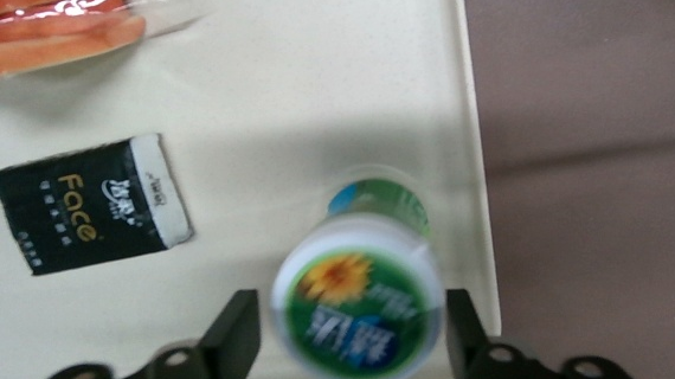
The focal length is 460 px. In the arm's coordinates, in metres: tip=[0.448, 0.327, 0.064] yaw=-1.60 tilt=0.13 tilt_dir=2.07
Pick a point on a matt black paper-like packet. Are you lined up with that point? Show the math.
Matt black paper-like packet: pixel (94, 204)
Spot straight below the gripper: (355, 304)
Offset right in the picture ≈ -0.125 m
Offset up in the picture ≈ 0.020 m
Picture right, in the arm's axes = (cos(yaw), sin(yaw)) = (cos(-1.60), sin(-1.60)) = (-0.029, -1.000)
Picture up, in the arm's axes = (-sin(yaw), cos(yaw)) = (1.000, -0.029)
Move = offset right * picture right + offset up * picture up = -0.125 * (-0.029, -1.000) + 0.020 * (1.000, -0.029) = (0.024, 0.124) m
New position = tip + move = (0.448, 0.327) + (0.024, 0.124) = (0.472, 0.451) m
Distance to move = sqrt(0.024^2 + 0.124^2) = 0.126 m
Lined up (within 0.02 m)? 0.126 >= 0.02, so no
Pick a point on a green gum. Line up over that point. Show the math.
Green gum: pixel (357, 301)
Spot straight below the gripper: (355, 304)
Offset right in the picture ≈ 0.004 m
Offset up in the picture ≈ 0.011 m
Picture right, in the arm's axes = (cos(yaw), sin(yaw)) = (cos(-1.60), sin(-1.60)) = (-0.029, -1.000)
Picture up, in the arm's axes = (-sin(yaw), cos(yaw)) = (1.000, -0.029)
Move = offset right * picture right + offset up * picture up = 0.004 * (-0.029, -1.000) + 0.011 * (1.000, -0.029) = (0.011, -0.004) m
New position = tip + move = (0.448, 0.327) + (0.011, -0.004) = (0.459, 0.323) m
Distance to move = sqrt(0.011^2 + (-0.004)^2) = 0.012 m
Lined up before moving (within 0.02 m)? 0.012 < 0.02, so yes
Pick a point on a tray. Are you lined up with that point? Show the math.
Tray: pixel (355, 42)
Spot straight below the gripper: (355, 304)
Offset right in the picture ≈ -0.009 m
Offset up in the picture ≈ 0.090 m
Picture right, in the arm's axes = (cos(yaw), sin(yaw)) = (cos(-1.60), sin(-1.60)) = (-0.029, -1.000)
Picture up, in the arm's axes = (-sin(yaw), cos(yaw)) = (1.000, -0.029)
Move = offset right * picture right + offset up * picture up = -0.009 * (-0.029, -1.000) + 0.090 * (1.000, -0.029) = (0.090, 0.006) m
New position = tip + move = (0.448, 0.327) + (0.090, 0.006) = (0.538, 0.333) m
Distance to move = sqrt(0.090^2 + 0.006^2) = 0.090 m
Lined up (within 0.02 m)? 0.090 >= 0.02, so no
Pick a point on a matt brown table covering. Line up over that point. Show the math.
Matt brown table covering: pixel (616, 100)
Spot straight below the gripper: (355, 304)
Offset right in the picture ≈ 0.108 m
Offset up in the picture ≈ 0.062 m
Picture right, in the arm's axes = (cos(yaw), sin(yaw)) = (cos(-1.60), sin(-1.60)) = (-0.029, -1.000)
Picture up, in the arm's axes = (-sin(yaw), cos(yaw)) = (1.000, -0.029)
Move = offset right * picture right + offset up * picture up = 0.108 * (-0.029, -1.000) + 0.062 * (1.000, -0.029) = (0.059, -0.110) m
New position = tip + move = (0.448, 0.327) + (0.059, -0.110) = (0.507, 0.217) m
Distance to move = sqrt(0.059^2 + (-0.110)^2) = 0.125 m
Lined up before moving (within 0.02 m)? 0.125 >= 0.02, so no
